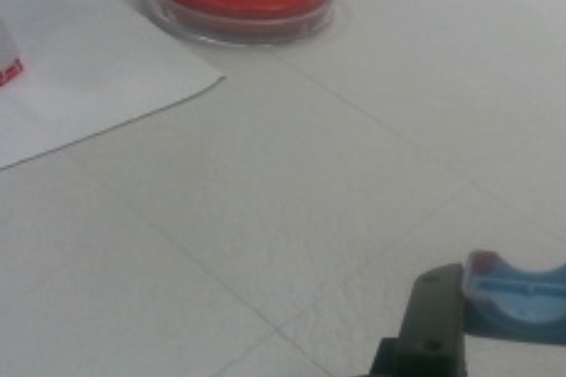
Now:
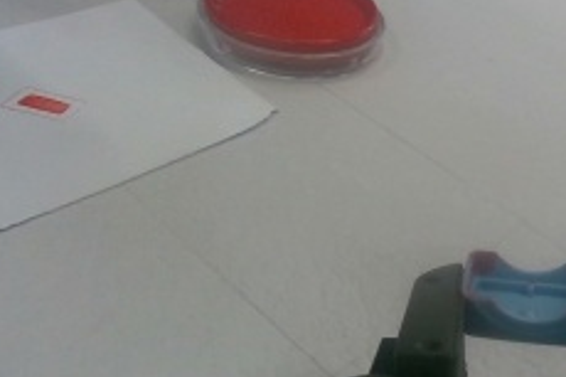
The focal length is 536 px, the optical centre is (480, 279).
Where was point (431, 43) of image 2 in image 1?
[386, 12]
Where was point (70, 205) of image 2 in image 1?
[6, 168]
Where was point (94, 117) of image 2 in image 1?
[32, 82]
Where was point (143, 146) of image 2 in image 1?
[85, 111]
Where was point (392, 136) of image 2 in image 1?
[343, 102]
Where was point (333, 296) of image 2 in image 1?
[280, 254]
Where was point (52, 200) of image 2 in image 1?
out of view
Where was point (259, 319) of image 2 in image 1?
[204, 276]
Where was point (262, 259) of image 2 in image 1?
[208, 220]
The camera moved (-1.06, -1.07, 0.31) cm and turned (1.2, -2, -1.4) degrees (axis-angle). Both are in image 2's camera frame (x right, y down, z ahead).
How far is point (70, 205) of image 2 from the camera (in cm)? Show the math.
Same point in image 1: (6, 168)
Lens distortion: small
Corrected for the turn = (6, 168) rotated by (-1.2, 2, 1.4) degrees = (43, 172)
Parallax in y = 172 − 205 = -33 px
Pixels from centre = 172 − 279 = -107 px
Depth = (focal length × move down − pixels from centre × move ahead) / parallax = (536 × (-1.07) − (-107) × 0.31) / (-33) = (-573.52 − (-33.17)) / (-33) = -540.35 / (-33) = 16.4 cm
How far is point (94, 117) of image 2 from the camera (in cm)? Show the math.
Same point in image 1: (32, 82)
Lens distortion: small
Corrected for the turn = (32, 82) rotated by (-1.2, 2, 1.4) degrees = (71, 90)
Parallax in y = 90 − 117 = -27 px
Pixels from centre = 90 − 279 = -189 px
Depth = (focal length × move down − pixels from centre × move ahead) / parallax = (536 × (-1.07) − (-189) × 0.31) / (-27) = (-573.52 − (-58.59)) / (-27) = -514.93 / (-27) = 19.1 cm
